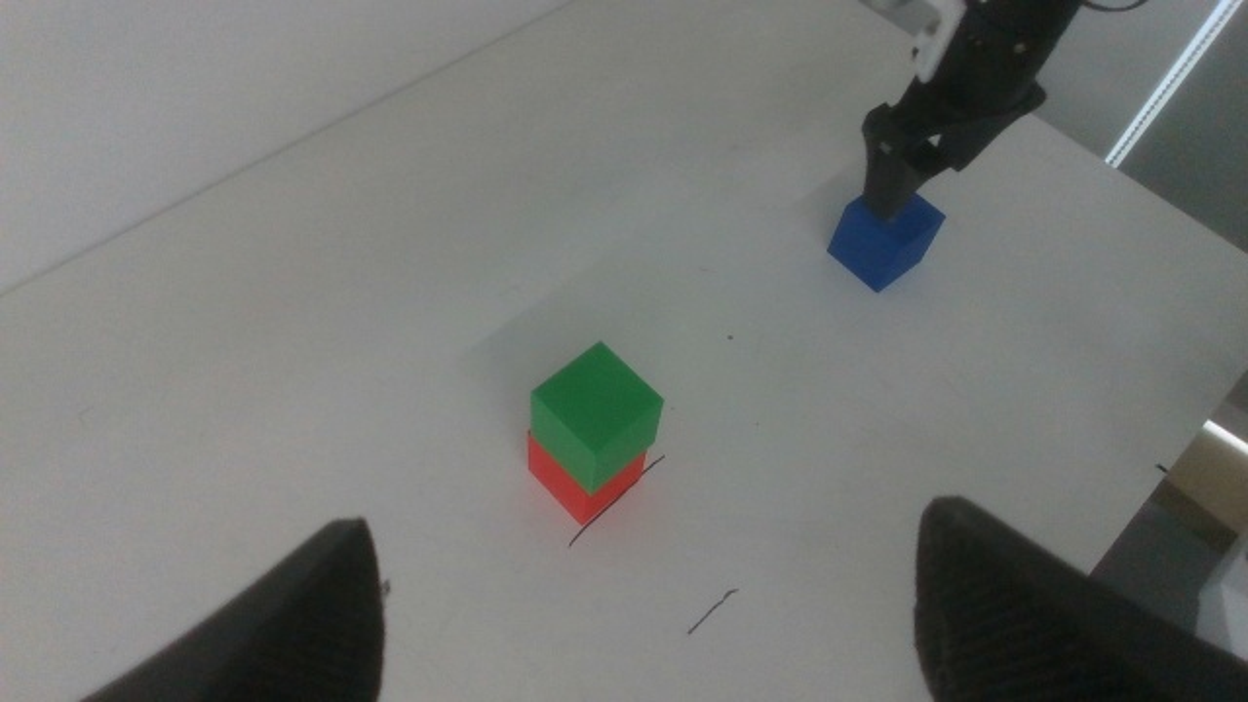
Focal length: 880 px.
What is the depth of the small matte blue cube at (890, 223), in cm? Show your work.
Physical span: about 6.7 cm
Opposite edges: (852, 270), (915, 195)
Apparent span = sqrt((915 - 852)^2 + (270 - 195)^2) = 98 px
Distance = focal length * physical span / apparent span = 880 * 6.7 / 98 = 60.2 cm
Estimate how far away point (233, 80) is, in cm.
60.5
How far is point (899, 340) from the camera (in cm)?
62.0
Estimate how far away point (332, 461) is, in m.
0.546
